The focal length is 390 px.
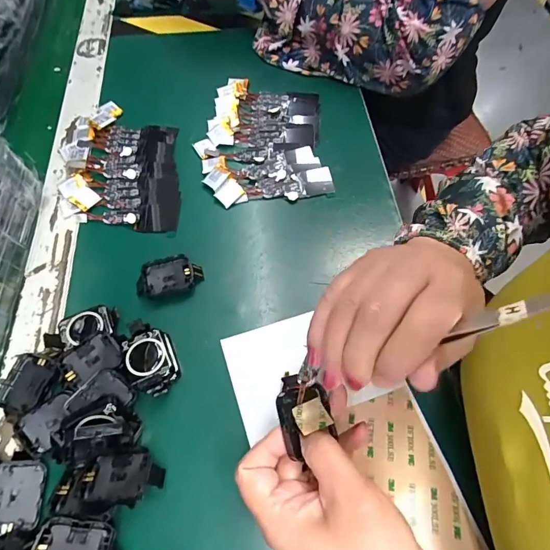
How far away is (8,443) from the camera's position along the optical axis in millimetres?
277

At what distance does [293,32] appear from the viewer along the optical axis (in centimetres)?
46.2

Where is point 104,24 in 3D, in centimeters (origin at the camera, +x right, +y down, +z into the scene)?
(-22.5, -33.2, 51.7)

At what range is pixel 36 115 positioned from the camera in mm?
479

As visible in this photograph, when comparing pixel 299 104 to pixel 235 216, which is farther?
pixel 299 104

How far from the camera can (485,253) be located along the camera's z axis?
0.859 ft

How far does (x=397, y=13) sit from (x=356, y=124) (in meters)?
0.11

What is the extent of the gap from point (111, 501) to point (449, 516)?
8.48 inches

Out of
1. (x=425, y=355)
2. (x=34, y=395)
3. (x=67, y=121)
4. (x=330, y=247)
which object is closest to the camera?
(x=425, y=355)

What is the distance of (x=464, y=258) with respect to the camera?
0.842 feet

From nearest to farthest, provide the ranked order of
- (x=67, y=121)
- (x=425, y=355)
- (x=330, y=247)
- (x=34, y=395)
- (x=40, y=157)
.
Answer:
1. (x=425, y=355)
2. (x=34, y=395)
3. (x=330, y=247)
4. (x=67, y=121)
5. (x=40, y=157)

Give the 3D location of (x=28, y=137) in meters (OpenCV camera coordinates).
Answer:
(-0.292, -0.163, 0.464)

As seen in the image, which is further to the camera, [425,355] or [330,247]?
[330,247]

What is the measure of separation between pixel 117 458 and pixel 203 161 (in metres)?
0.28

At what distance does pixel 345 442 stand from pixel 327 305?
99mm

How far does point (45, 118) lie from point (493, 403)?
0.56 m

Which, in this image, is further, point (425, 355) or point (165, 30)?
point (165, 30)

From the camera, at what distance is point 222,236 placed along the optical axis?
0.35m

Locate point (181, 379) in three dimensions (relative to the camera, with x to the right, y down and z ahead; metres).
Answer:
(-0.071, 0.079, 0.294)

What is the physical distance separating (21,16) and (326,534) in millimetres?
593

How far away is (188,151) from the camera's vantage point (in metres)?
0.40

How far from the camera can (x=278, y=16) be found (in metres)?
0.45

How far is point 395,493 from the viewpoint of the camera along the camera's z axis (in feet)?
0.85
